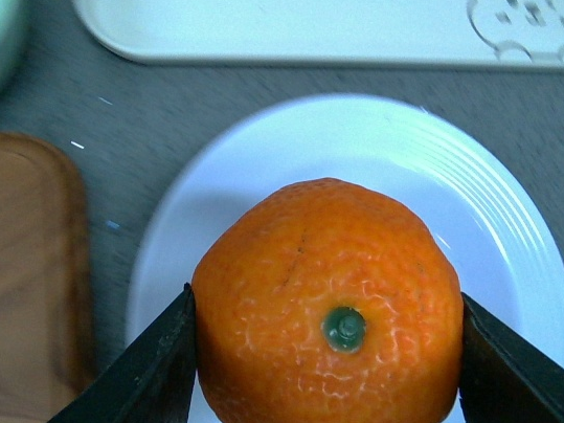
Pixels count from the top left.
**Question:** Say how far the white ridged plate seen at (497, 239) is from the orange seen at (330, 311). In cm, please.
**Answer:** It's about 17.5 centimetres.

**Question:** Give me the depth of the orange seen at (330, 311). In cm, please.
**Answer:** Approximately 8.2 centimetres.

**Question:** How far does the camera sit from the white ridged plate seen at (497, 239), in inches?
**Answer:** About 8.7 inches.

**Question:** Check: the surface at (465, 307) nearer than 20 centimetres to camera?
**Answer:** yes

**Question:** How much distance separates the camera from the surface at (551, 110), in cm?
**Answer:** Roughly 29.7 centimetres from the viewpoint.

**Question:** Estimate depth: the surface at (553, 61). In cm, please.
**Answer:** The surface at (553, 61) sits about 30.0 centimetres away.

